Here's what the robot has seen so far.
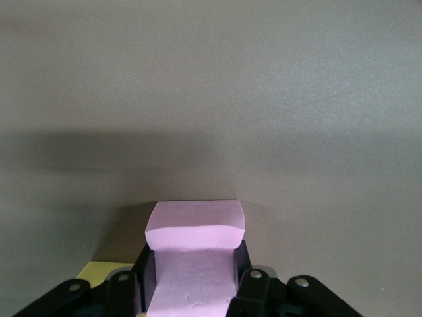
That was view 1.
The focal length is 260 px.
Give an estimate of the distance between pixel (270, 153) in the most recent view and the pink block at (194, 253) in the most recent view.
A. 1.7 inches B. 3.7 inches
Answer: B. 3.7 inches
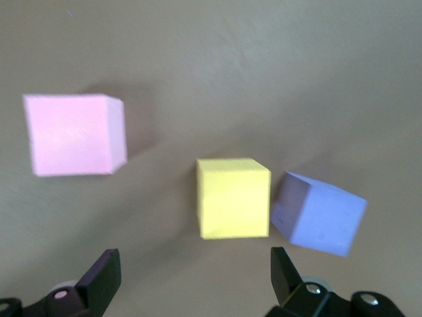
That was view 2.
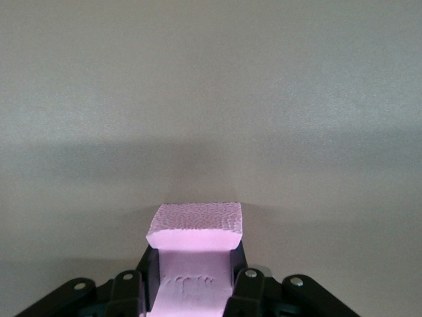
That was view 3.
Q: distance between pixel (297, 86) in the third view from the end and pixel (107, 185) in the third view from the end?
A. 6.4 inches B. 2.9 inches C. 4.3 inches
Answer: A. 6.4 inches
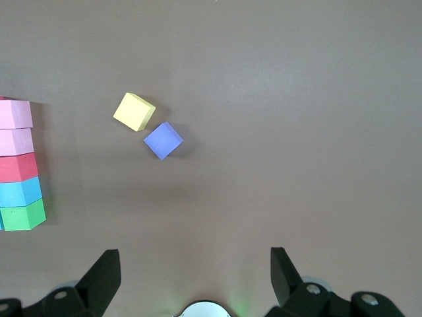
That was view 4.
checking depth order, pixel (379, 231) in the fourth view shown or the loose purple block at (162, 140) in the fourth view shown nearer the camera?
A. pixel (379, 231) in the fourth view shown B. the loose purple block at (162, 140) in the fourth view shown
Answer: B. the loose purple block at (162, 140) in the fourth view shown
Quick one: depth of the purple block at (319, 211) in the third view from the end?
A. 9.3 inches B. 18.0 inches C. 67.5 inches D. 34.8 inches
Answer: A. 9.3 inches
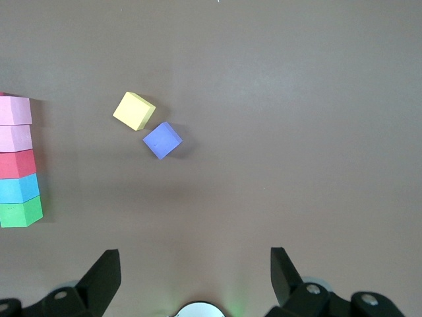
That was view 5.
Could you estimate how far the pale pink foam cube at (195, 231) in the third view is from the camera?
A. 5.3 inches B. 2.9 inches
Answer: A. 5.3 inches
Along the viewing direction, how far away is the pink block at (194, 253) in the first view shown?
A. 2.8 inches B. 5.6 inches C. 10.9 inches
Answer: B. 5.6 inches
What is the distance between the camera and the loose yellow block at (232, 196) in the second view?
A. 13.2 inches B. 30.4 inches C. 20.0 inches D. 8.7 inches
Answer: D. 8.7 inches
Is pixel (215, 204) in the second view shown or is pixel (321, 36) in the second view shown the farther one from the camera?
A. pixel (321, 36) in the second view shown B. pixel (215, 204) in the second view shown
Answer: A. pixel (321, 36) in the second view shown
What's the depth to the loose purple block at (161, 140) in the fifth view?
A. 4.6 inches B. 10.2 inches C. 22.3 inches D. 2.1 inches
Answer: C. 22.3 inches
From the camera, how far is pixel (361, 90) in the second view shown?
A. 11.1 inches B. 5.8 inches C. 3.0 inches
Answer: A. 11.1 inches
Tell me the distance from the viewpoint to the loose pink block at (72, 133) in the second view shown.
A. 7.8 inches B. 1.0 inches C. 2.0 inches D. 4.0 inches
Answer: A. 7.8 inches
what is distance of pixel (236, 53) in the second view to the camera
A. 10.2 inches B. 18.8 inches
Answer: A. 10.2 inches
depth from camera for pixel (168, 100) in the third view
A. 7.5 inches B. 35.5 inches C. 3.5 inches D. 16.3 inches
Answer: A. 7.5 inches
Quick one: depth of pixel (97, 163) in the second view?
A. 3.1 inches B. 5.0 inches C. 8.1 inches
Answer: C. 8.1 inches
